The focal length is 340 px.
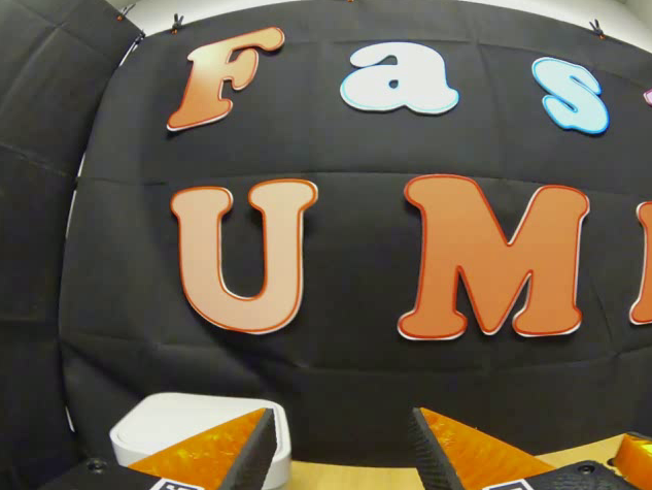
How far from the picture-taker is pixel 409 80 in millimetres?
616

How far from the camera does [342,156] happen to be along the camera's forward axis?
619 millimetres

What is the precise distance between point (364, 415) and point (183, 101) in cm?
95.9

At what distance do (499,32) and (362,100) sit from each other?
45.2 cm

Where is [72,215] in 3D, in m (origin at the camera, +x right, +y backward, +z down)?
(-0.660, -0.670, -0.095)

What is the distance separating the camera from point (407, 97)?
612 millimetres

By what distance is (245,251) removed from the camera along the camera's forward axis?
25.54 inches

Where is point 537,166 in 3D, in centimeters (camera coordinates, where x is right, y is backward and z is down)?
(41.5, -54.1, -18.1)

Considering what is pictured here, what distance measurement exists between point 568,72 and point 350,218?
2.233ft

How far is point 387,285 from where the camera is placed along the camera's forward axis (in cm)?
57.6

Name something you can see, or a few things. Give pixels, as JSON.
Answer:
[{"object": "bin", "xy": [167, 417]}]

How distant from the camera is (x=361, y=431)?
0.600m

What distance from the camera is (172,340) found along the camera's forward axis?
0.662 meters

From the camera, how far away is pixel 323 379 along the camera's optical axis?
599 mm

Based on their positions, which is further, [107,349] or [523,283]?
[107,349]

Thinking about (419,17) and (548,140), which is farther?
(419,17)

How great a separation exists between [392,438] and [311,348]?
306mm
